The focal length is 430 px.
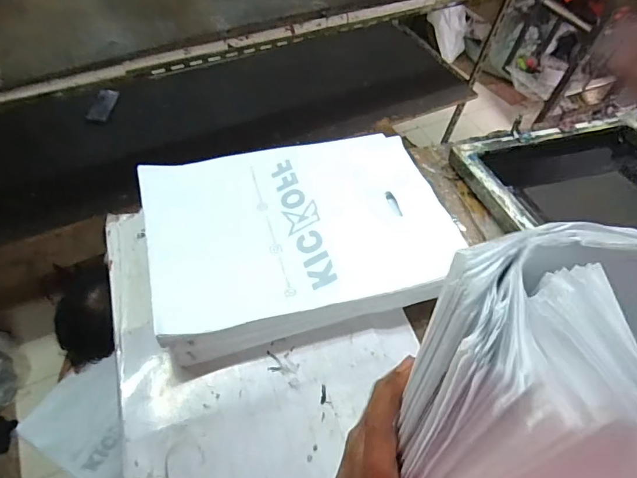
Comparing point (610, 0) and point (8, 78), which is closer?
point (8, 78)

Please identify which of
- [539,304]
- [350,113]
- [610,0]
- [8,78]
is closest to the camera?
[539,304]

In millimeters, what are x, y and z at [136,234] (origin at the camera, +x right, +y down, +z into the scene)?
(-353, -10, 819)

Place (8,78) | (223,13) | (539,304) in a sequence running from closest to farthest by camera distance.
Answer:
(539,304) → (8,78) → (223,13)

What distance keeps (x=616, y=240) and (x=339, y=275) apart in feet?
1.741

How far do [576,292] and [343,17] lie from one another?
130.4cm

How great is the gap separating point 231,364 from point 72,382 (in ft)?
3.323

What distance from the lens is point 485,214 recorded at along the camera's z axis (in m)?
0.916

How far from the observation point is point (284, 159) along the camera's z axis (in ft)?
2.860

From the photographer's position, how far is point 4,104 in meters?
1.076

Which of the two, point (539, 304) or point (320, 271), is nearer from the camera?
point (539, 304)

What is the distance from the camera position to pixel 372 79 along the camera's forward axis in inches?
63.81

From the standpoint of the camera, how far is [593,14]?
2.016 metres

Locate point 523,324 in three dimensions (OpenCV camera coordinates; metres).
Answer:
(0.076, 0.032, 0.167)

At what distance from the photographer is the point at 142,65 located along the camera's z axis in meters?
1.083

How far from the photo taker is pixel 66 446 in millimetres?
1279

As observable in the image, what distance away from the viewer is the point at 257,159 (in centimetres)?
85.7

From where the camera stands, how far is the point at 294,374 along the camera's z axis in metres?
0.661

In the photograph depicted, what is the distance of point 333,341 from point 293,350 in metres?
0.064

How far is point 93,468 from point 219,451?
0.961m

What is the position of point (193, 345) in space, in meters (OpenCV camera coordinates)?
(-0.187, 0.158, 0.637)

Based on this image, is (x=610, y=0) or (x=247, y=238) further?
(x=610, y=0)

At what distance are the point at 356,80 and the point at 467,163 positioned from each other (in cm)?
83.3
